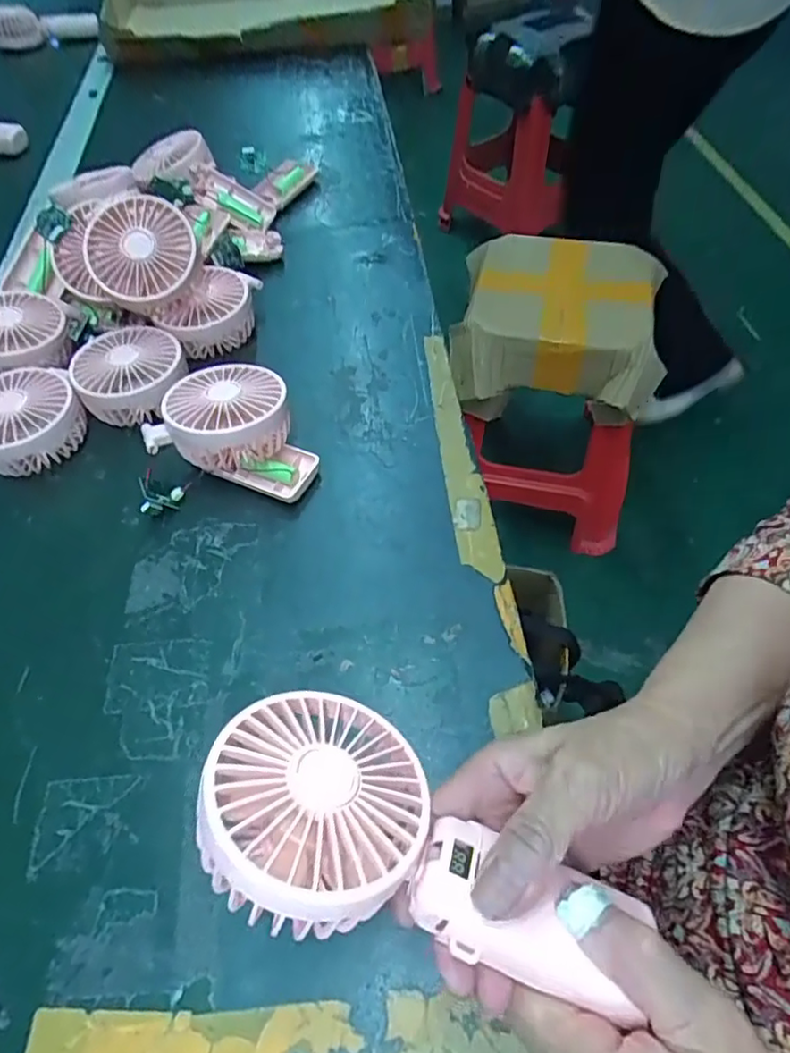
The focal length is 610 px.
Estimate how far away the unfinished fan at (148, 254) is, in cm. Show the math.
Edges: (141, 193), (141, 315)
True size ≈ 9.7 cm
Size in pixels = 315 - 193 = 122 px
Depth = focal length · true size / size in pixels = 610 · 9.7 / 122 = 48.5 cm
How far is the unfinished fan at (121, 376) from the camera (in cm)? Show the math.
Edges: (68, 372), (188, 372)
True size ≈ 9.8 cm
Size in pixels = 188 - 68 = 120 px
Depth = focal length · true size / size in pixels = 610 · 9.8 / 120 = 49.8 cm
